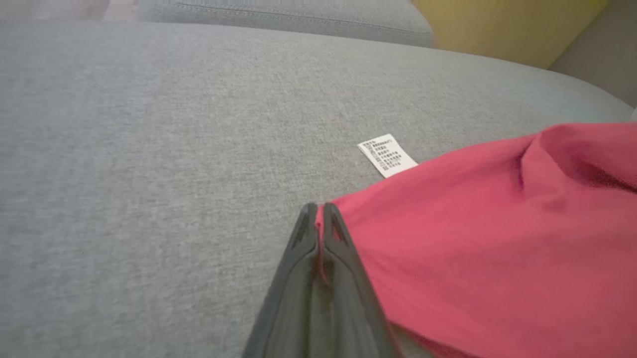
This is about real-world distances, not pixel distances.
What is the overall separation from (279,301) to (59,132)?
0.438 ft

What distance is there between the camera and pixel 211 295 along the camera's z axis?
82mm

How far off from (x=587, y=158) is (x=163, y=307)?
239mm

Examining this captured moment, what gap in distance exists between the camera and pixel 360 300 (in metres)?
0.063

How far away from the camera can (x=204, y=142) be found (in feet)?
0.393

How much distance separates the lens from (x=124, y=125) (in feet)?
0.387

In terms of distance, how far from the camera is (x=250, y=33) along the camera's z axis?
0.216 metres

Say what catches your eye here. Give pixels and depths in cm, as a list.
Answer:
- red hem [497, 248]: 10.6 cm

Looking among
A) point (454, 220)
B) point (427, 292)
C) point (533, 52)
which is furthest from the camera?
point (533, 52)

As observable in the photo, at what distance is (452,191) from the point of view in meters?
0.125

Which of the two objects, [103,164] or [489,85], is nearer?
[103,164]

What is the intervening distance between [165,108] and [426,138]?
156 mm

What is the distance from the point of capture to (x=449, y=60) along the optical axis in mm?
268

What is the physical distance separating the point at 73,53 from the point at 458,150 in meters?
0.249

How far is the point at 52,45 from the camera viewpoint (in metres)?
0.152

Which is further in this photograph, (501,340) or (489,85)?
(489,85)

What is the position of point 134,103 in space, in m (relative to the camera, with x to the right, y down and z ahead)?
(-0.100, -0.047, 0.128)

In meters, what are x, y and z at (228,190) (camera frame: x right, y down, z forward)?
(-0.039, 0.000, 0.107)
